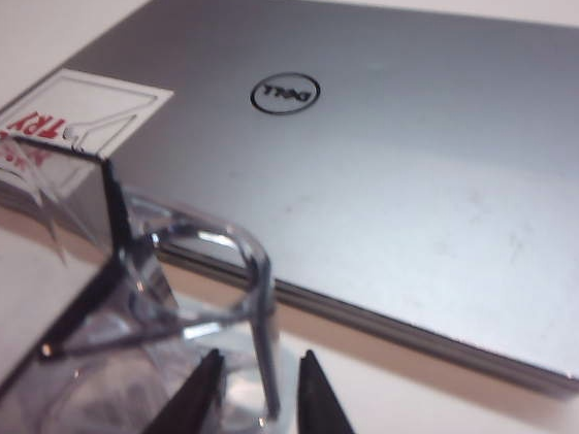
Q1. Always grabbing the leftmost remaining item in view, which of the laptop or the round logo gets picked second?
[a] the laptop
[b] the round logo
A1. a

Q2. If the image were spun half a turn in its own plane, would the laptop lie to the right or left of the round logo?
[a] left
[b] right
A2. a

